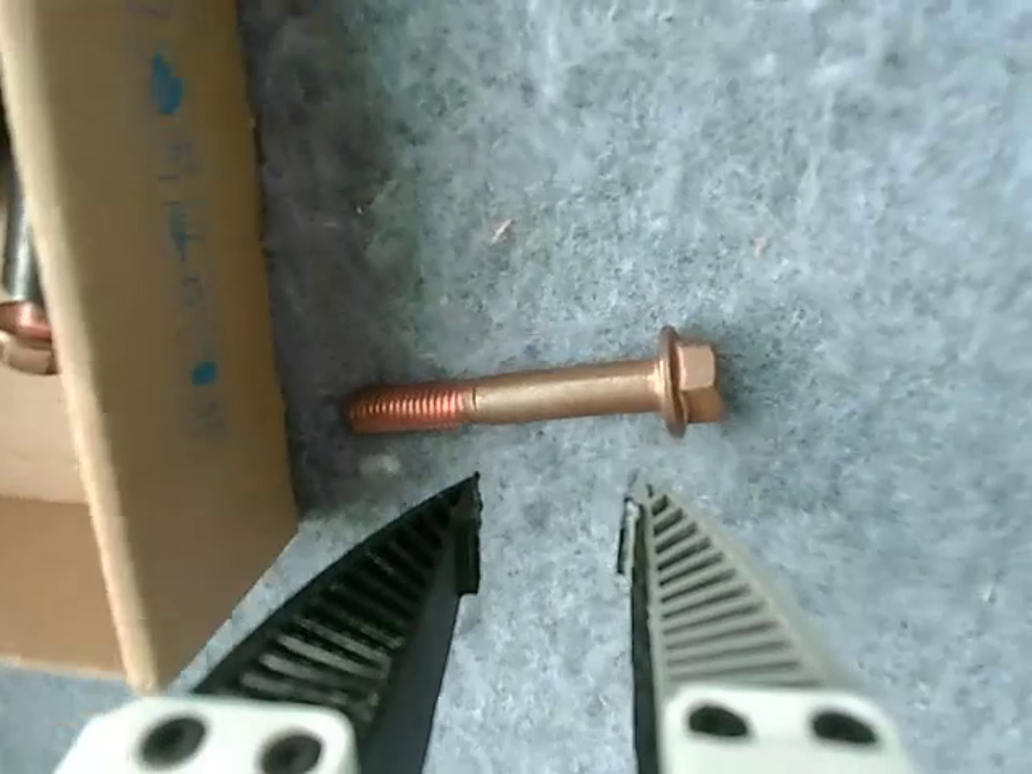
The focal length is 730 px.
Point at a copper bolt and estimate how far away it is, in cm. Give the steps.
Position in the image: (532, 392)
Opposite edges: (421, 431), (717, 371)
Size in the image = √((717 - 421)² + (431 - 371)²) = 302 px
Real size ≈ 6.2 cm
Distance from the camera = focal length × real size / size in the image = 730 × 6.2 / 302 = 15.0 cm
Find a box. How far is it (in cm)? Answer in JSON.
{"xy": [153, 323], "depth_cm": 11.1}
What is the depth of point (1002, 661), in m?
0.15
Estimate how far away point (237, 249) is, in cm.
13.4
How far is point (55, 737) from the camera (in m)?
0.21
